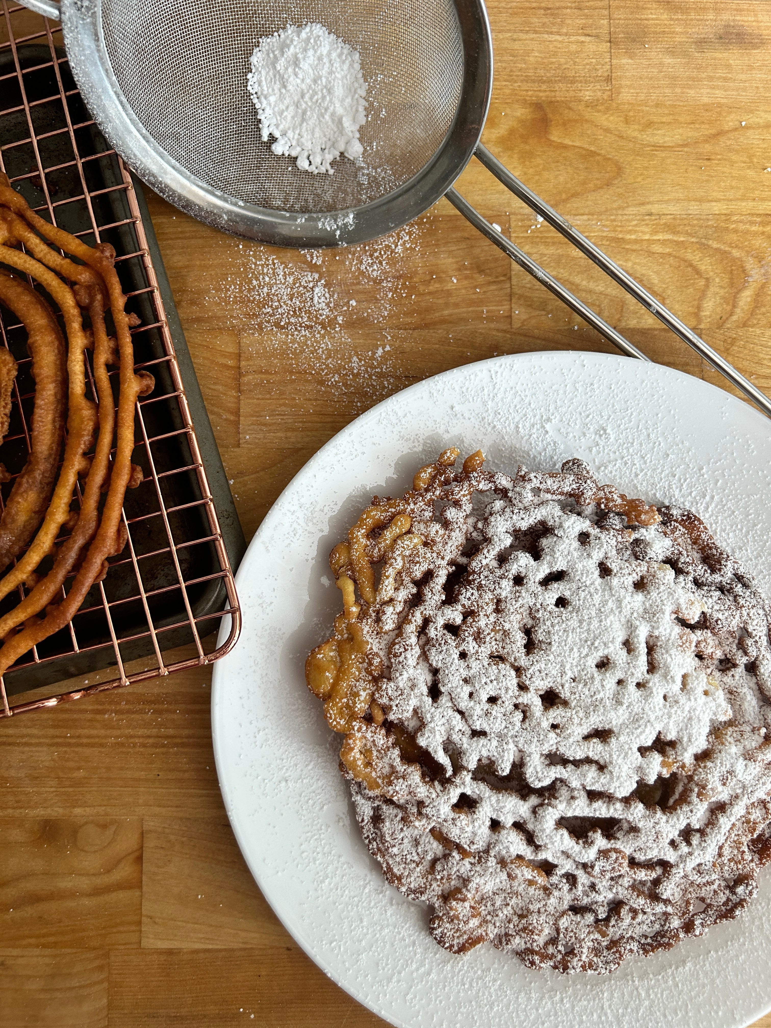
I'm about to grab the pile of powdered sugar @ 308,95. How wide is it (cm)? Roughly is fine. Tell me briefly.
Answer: Just about 4cm.
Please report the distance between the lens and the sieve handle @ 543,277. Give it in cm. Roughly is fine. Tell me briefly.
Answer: It's about 41cm away.
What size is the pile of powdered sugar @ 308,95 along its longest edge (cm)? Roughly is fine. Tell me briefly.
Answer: About 6cm, I think.
